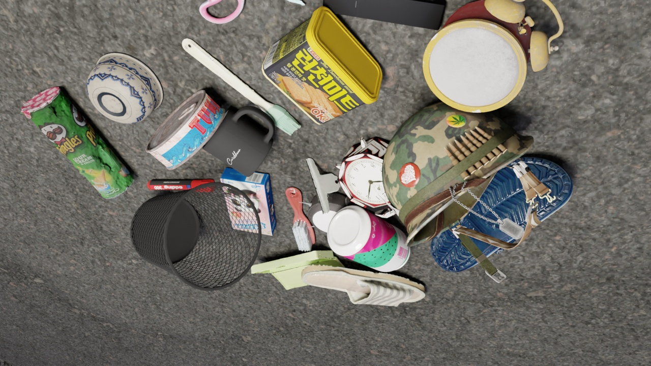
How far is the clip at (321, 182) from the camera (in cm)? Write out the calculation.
Opposite edges: (308, 157), (326, 213)
True size across the view ≈ 10.3 cm
Size in the image = √((326 - 308)² + (213 - 157)²) = 59 px
Focal length ≈ 470 px
Distance from the camera = focal length · true size / size in the image = 470 · 10.3 / 59 = 82.1 cm
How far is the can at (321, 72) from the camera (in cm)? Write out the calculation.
Opposite edges: (299, 25), (370, 103)
True size across the view ≈ 14.2 cm
Size in the image = √((370 - 299)² + (103 - 25)²) = 105 px
Distance from the camera = focal length · true size / size in the image = 470 · 14.2 / 105 = 63.6 cm
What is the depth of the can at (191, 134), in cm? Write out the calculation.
Opposite edges: (214, 101), (157, 160)
True size across the view ≈ 12.9 cm
Size in the image = √((214 - 157)² + (160 - 101)²) = 82 px
Distance from the camera = focal length · true size / size in the image = 470 · 12.9 / 82 = 73.9 cm
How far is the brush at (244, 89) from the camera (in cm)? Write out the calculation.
Opposite edges: (185, 38), (296, 130)
True size across the view ≈ 22.4 cm
Size in the image = √((296 - 185)² + (130 - 38)²) = 144 px
Distance from the camera = focal length · true size / size in the image = 470 · 22.4 / 144 = 73.1 cm
